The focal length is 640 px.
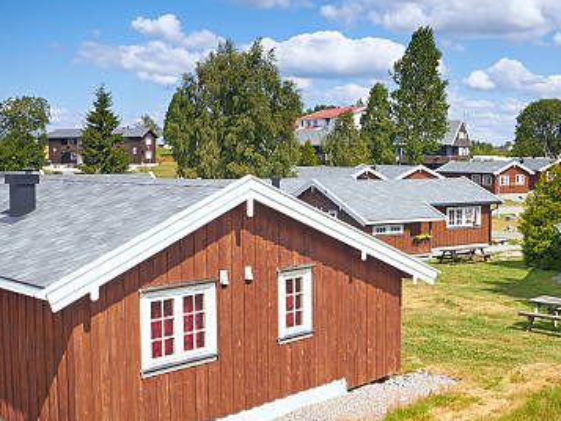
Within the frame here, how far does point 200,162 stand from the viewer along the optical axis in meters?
57.4

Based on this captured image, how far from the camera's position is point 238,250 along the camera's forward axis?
39.1 ft

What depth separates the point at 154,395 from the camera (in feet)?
35.7

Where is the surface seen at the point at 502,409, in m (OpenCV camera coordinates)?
(4.36, 3.93, 12.26)

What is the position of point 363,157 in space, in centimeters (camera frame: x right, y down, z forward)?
(1005, -634, 7680)

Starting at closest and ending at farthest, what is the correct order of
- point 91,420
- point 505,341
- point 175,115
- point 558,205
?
point 91,420
point 505,341
point 558,205
point 175,115

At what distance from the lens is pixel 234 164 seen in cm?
5708

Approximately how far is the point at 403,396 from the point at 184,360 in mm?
5078

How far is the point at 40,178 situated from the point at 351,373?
30.8 ft

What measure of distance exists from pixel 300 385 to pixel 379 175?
149 ft

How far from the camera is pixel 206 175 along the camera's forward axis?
56872mm

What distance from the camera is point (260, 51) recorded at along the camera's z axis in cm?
6101

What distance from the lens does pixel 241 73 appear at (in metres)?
59.1

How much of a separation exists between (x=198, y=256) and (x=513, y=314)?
14.4 meters

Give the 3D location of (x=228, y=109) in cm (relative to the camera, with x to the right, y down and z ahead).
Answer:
(-466, -930, 6005)

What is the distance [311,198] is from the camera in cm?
3626

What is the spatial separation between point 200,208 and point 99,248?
1.71 m

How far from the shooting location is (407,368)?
15.4 m

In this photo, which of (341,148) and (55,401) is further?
(341,148)

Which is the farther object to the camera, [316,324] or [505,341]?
[505,341]

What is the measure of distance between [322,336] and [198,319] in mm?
2920

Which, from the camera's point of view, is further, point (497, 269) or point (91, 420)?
point (497, 269)

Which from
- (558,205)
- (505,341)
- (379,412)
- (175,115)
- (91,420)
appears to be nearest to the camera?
(91,420)
